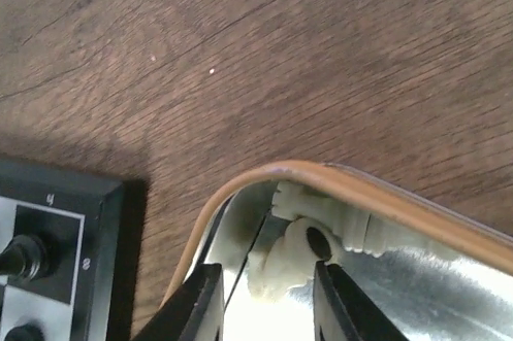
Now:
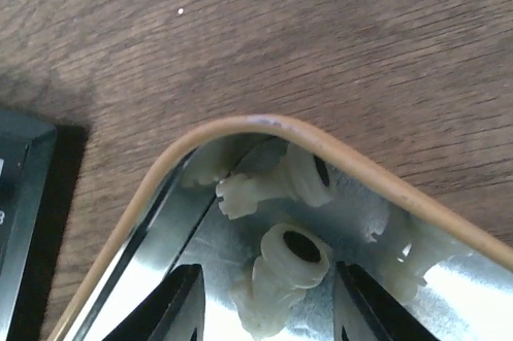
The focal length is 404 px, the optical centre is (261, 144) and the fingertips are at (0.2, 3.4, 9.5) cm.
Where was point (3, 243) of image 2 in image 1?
[91, 286]
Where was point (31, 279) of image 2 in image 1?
[116, 314]
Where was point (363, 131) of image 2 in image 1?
[383, 152]
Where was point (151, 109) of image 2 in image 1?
[197, 157]
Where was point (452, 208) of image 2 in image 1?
[472, 212]
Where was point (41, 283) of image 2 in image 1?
[124, 318]
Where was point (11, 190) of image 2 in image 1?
[93, 240]
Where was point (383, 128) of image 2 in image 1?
[400, 147]
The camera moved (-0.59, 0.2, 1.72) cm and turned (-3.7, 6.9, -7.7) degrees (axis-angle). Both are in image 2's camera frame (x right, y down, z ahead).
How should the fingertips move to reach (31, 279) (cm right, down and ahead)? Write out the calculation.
Match in image 1: (116, 314)
Lens distortion: small
Without the rotation = (116, 314) rotated by (3.7, -6.9, 7.7) degrees = (42, 268)
Parallax in x = 42 - 31 = 11 px
Pixels from centre = 42 - 261 = -219 px
Depth = (focal length * move right - pixels from centre * move ahead) / parallax = (404 * (-0.59) - (-219) * 1.72) / 11 = (-238.36 - (-376.68)) / 11 = 138.32 / 11 = 12.6 cm
Right of the camera: about -7.3 cm
Down from the camera: about 4.3 cm
From the fingertips = (right, down, depth) - fingertips = (-7.3, 4.3, 12.6) - (0.2, 3.4, 9.5) = (-7.5, 0.9, 3.1) cm
Between the fingers? no
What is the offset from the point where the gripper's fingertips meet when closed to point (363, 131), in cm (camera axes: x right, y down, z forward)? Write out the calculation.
Match in image 1: (383, 152)
Lens distortion: small
Without the rotation = (383, 152) rotated by (3.7, -6.9, 7.7) degrees = (331, 139)
Parallax in x = 331 - 363 = -32 px
Pixels from centre = 331 - 261 = 70 px
Depth = (focal length * move right - pixels from centre * move ahead) / parallax = (404 * (-0.59) - 70 * 1.72) / (-32) = (-238.36 - 120.4) / (-32) = -358.76 / (-32) = 11.2 cm
Right of the camera = (x - centre x) * depth / focal length = (363 - 261) * 11.2 / 404 = 2.8 cm
Down from the camera = (y - centre y) * depth / focal length = (131 - 144) * 11.2 / 404 = -0.4 cm
From the fingertips = (right, down, depth) - fingertips = (2.8, -0.4, 11.2) - (0.2, 3.4, 9.5) = (2.6, -3.8, 1.7) cm
Between the fingers? no
